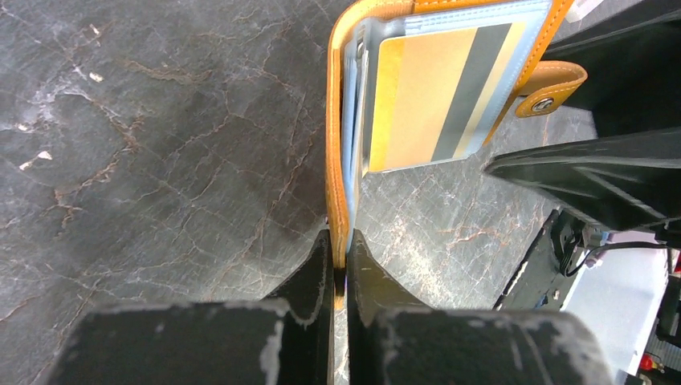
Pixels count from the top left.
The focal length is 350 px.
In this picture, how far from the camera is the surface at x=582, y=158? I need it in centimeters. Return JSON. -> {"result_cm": 14.2}
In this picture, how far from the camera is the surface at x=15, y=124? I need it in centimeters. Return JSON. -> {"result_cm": 10.9}
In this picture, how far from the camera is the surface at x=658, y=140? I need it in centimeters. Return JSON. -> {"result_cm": 13.2}
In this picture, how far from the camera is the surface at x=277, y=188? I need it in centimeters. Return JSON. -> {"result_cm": 16.8}
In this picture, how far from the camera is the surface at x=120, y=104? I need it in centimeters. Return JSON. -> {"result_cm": 12.6}
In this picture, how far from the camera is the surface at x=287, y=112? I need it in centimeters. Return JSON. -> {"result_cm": 16.7}
